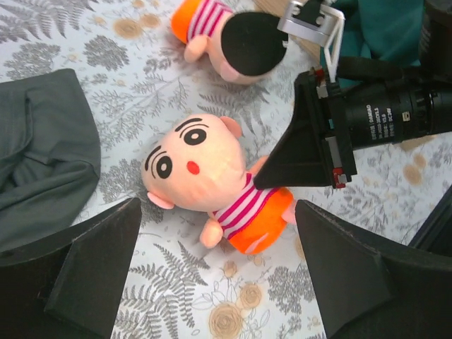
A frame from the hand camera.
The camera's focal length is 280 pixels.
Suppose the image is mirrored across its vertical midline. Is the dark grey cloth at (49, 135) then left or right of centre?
Right
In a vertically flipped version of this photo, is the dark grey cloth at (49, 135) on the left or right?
Left
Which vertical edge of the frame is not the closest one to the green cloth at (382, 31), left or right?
Left
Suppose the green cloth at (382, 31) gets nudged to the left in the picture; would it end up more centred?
Yes
